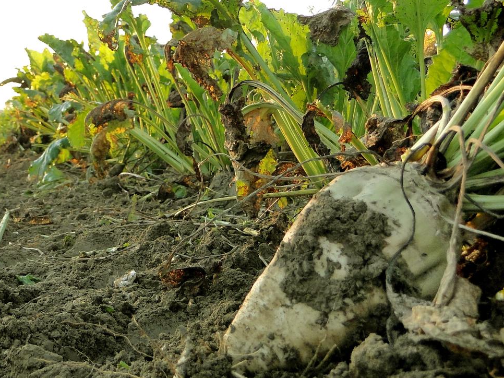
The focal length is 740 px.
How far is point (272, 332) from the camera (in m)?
0.60
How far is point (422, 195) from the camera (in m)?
0.59
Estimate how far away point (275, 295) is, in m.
0.60
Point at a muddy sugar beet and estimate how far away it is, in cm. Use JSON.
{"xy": [340, 267], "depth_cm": 59.0}
